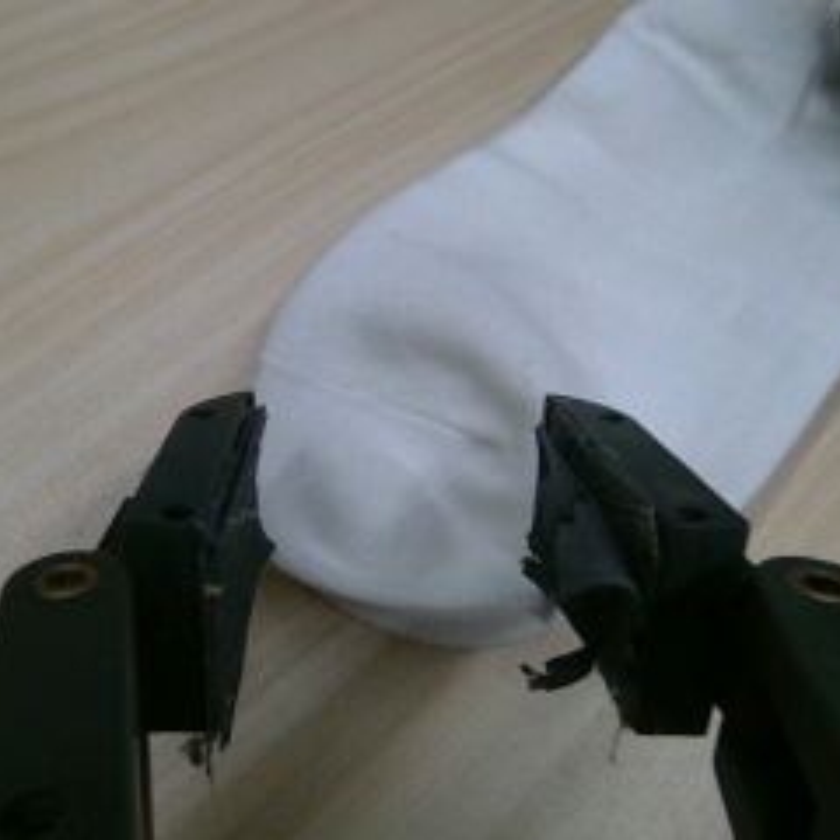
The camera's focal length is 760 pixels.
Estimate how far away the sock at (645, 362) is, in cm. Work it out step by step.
Physical size ~ 8.2 cm
Edges: (445, 167), (763, 477)
Size in pixels = sqrt((763 - 445)**2 + (477 - 167)**2) = 444 px
Distance from the camera = focal length * physical size / size in pixels = 760 * 8.2 / 444 = 14.0 cm
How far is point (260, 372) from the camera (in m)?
0.12
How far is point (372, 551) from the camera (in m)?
0.10
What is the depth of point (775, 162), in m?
0.17
